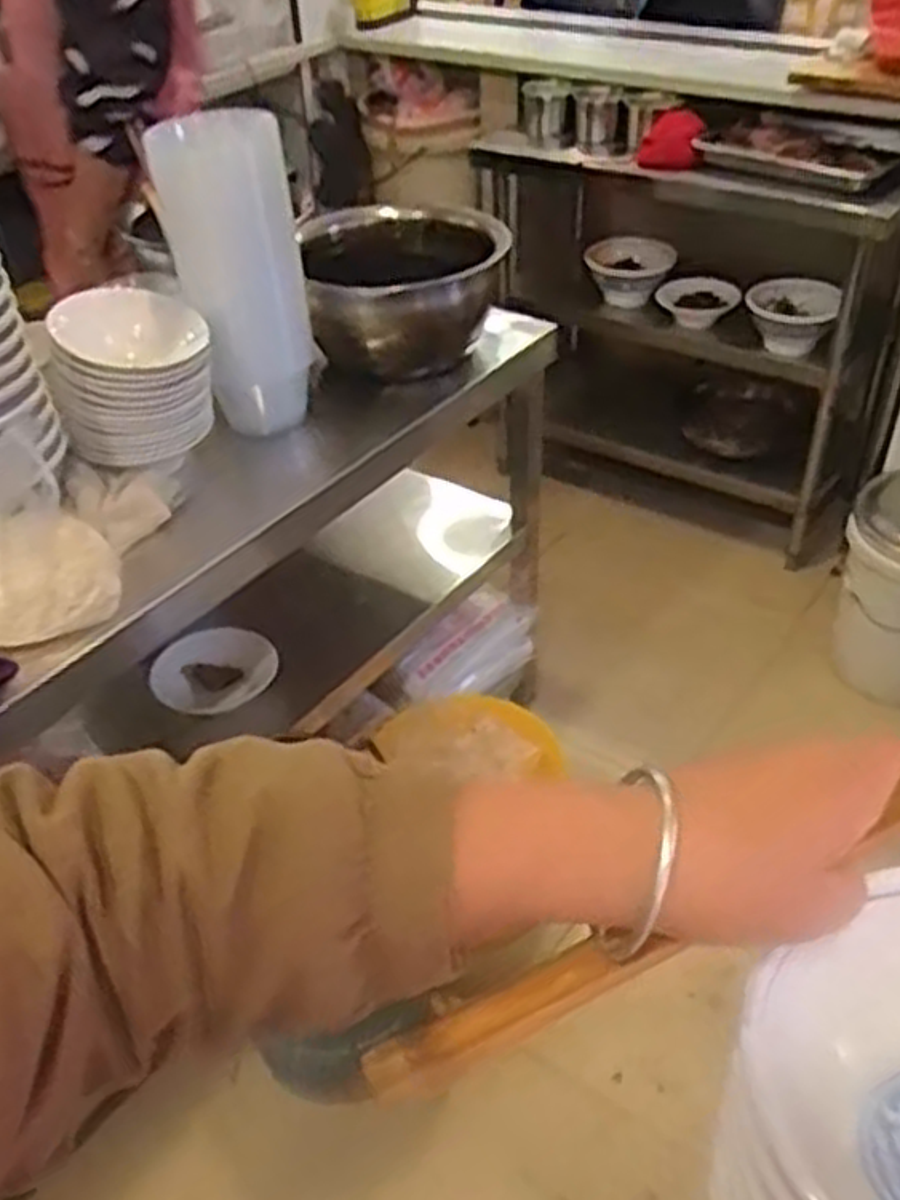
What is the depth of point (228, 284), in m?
1.252
